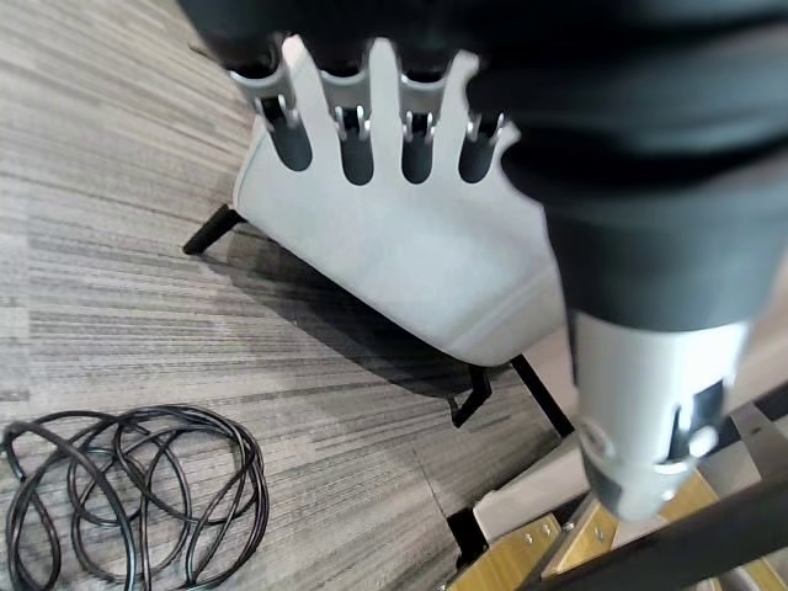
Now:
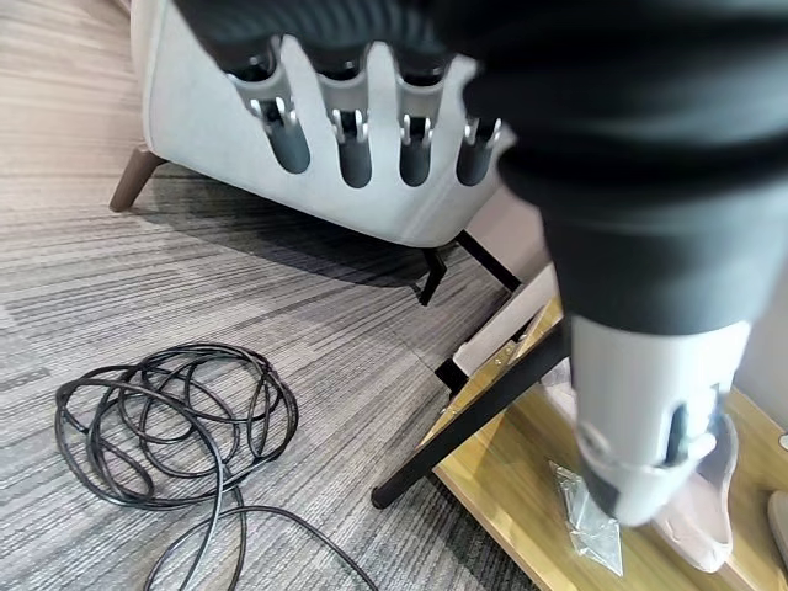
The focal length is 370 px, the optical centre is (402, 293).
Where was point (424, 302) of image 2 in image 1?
[457, 422]
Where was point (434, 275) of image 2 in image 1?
[476, 394]
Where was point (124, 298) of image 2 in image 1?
[148, 338]
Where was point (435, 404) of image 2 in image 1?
[436, 566]
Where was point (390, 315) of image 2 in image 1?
[416, 429]
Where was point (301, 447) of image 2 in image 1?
[251, 579]
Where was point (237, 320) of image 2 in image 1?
[247, 391]
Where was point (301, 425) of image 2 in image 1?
[262, 546]
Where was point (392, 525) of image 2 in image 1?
out of view
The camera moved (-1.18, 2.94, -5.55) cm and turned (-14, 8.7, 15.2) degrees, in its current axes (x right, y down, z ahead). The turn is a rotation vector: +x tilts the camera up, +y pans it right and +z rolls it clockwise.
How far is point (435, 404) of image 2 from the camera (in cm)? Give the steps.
Match in image 1: (436, 566)
Lens distortion: small
Corrected for the turn = (436, 566) rotated by (14, -8.7, -15.2) degrees = (429, 435)
Parallax in y = 435 - 404 = 31 px
Pixels from centre = 435 - 293 = 142 px
Depth = (focal length · move down - pixels from centre · move ahead) / parallax = (370 · 2.94 - 142 · (-5.55)) / 31 = (1087.8 - (-788.1)) / 31 = 1875.9 / 31 = 60.5 cm
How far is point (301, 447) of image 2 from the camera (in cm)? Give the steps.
Match in image 1: (251, 579)
Lens distortion: small
Corrected for the turn = (251, 579) rotated by (14, -8.7, -15.2) degrees = (274, 499)
Parallax in y = 499 - 447 = 52 px
Pixels from centre = 499 - 293 = 206 px
Depth = (focal length · move down - pixels from centre · move ahead) / parallax = (370 · 2.94 - 206 · (-5.55)) / 52 = (1087.8 - (-1143.3)) / 52 = 2231.1 / 52 = 42.9 cm
